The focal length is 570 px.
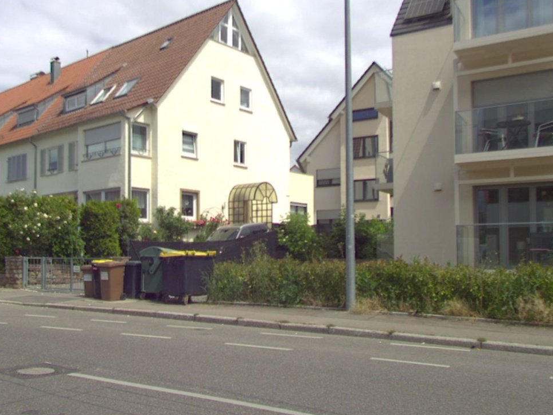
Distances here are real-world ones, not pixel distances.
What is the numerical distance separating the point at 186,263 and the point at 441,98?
8307 mm

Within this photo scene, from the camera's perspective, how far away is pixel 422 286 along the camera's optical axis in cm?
1282

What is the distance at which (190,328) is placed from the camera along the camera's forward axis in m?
11.3

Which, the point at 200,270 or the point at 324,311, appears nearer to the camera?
the point at 324,311

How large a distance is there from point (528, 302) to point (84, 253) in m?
15.0

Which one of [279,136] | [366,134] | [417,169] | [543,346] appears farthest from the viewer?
[366,134]

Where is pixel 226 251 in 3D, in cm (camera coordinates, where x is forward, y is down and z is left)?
(2037, 151, 182)

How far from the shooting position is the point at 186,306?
1409 cm

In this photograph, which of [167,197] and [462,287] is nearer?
[462,287]

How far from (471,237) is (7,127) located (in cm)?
3089

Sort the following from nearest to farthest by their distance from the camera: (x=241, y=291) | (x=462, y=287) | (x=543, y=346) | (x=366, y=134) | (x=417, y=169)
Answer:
(x=543, y=346)
(x=462, y=287)
(x=241, y=291)
(x=417, y=169)
(x=366, y=134)

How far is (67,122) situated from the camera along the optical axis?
2986 centimetres

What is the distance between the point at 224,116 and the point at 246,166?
293 cm

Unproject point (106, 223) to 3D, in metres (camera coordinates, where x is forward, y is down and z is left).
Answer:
(21.79, 0.60, 6.67)

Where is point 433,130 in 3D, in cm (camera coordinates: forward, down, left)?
(1673, -205, -424)

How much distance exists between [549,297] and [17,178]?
2977 centimetres

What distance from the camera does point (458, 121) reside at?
15710mm

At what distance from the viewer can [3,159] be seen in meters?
33.9

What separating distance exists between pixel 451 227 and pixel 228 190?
15016 millimetres

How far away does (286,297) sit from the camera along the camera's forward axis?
43.9 ft

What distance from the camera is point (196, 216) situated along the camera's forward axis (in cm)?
2757

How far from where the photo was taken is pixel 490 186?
53.0ft

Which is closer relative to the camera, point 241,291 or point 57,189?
point 241,291
